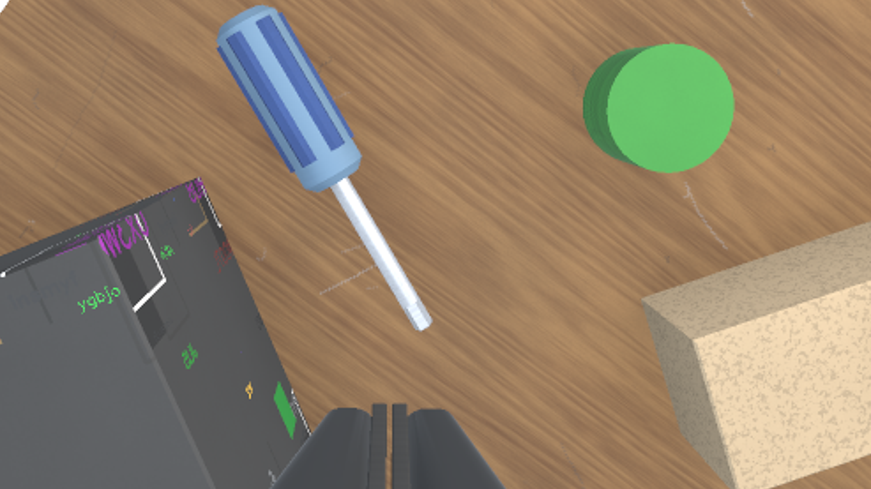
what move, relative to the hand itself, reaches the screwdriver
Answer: 2.7 centimeters left, then 3.1 centimeters up, then 13.6 centimeters forward
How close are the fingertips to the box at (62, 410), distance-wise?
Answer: Approx. 9.9 centimeters
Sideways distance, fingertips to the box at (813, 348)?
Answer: 13.1 centimeters right
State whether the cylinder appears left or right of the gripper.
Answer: Right
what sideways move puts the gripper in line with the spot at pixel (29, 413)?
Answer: 8.1 centimeters left
